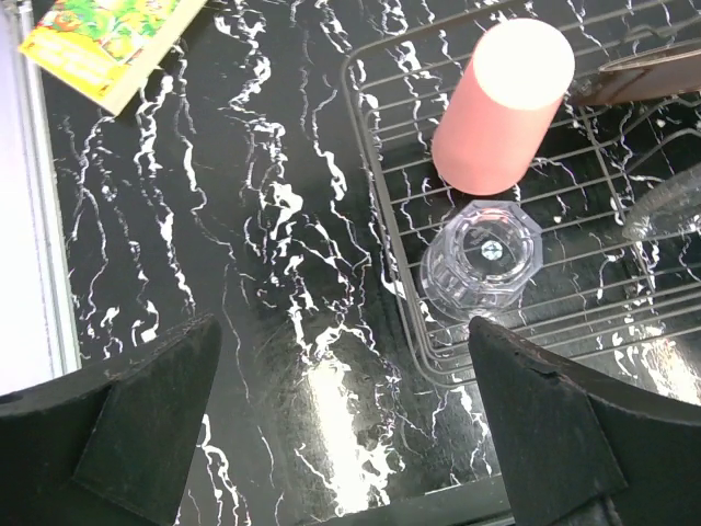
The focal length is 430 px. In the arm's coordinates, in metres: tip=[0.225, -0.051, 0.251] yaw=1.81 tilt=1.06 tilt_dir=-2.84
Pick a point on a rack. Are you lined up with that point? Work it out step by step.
Rack: at (372, 175)
Spot straight below the gripper: (375, 338)
Error right in the picture ≈ -0.003 m
Error up in the picture ≈ 0.156 m
Picture right, in the arm's axes = (cos(yaw), sin(yaw)) = (cos(1.81), sin(1.81)) = (-0.237, 0.972)
Picture up, in the arm's axes = (-sin(yaw), cos(yaw)) = (-0.972, -0.237)
Move = error right × picture right + error up × picture up = -0.003 × (-0.237, 0.972) + 0.156 × (-0.972, -0.237) = (-0.151, -0.040) m
Target = tip + move = (0.225, -0.051) + (-0.151, -0.040) = (0.074, -0.091) m
Length of the move = √((-0.151)² + (-0.040)²) = 0.156 m
Lined up (within 0.02 m)? 0.156 ≥ 0.02, so no
